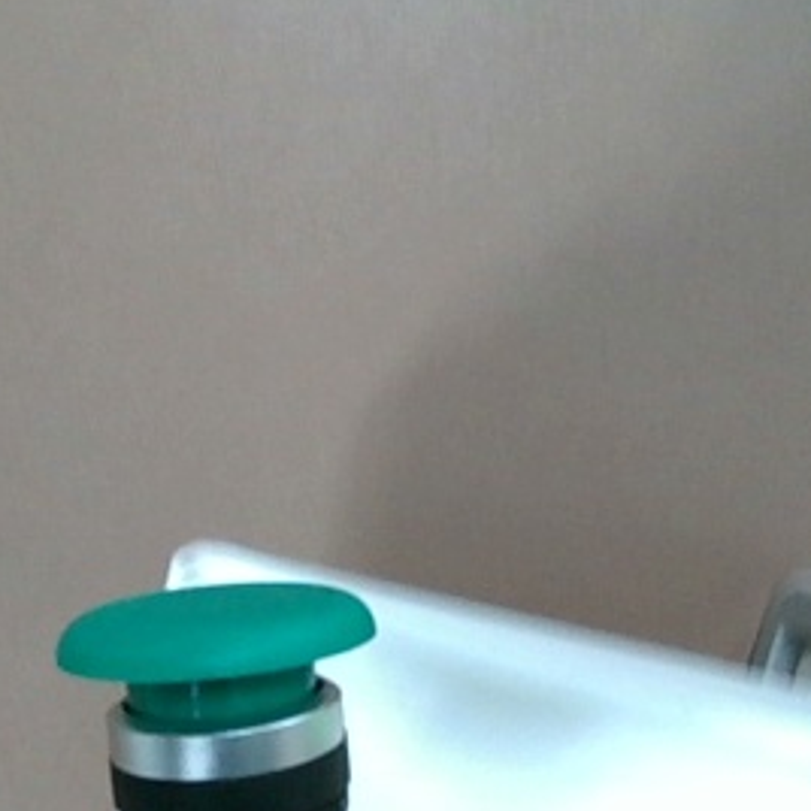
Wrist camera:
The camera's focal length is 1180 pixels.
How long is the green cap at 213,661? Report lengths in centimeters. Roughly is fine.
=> 4
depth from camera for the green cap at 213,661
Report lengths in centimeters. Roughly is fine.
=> 14
